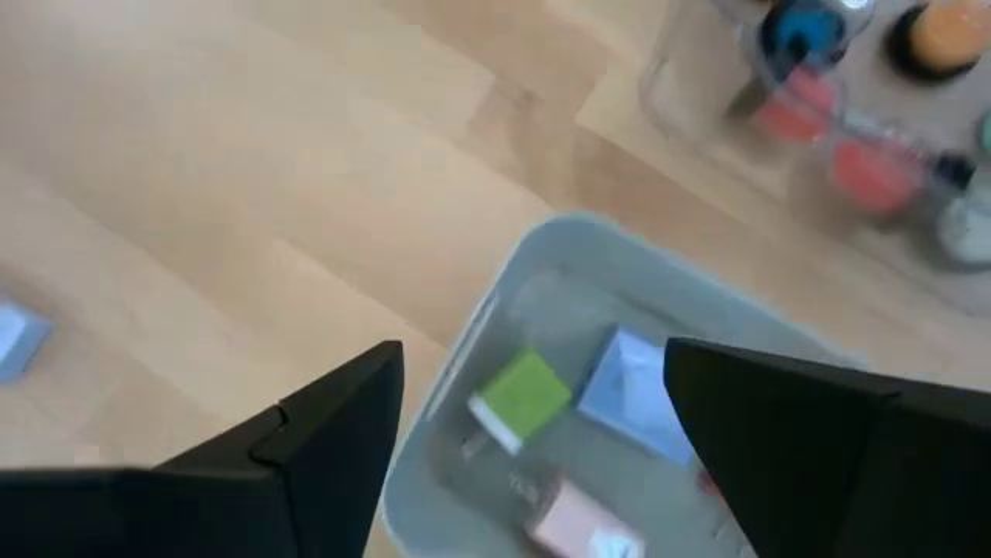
**Please work out how wide the green block at (521, 394) is. Give it in centimeters.**
3.9 centimeters

**Can you tell me which is farther away, the grey tray or the green block at (521, 394)?**
the grey tray

**Please estimate how far the pale blue block at (627, 391) lies from the grey tray at (496, 332). Give it in centimeters.**
7.2 centimeters

**What's the depth of the pink block at (584, 523) in this frame, in centimeters?**
20.5 centimeters

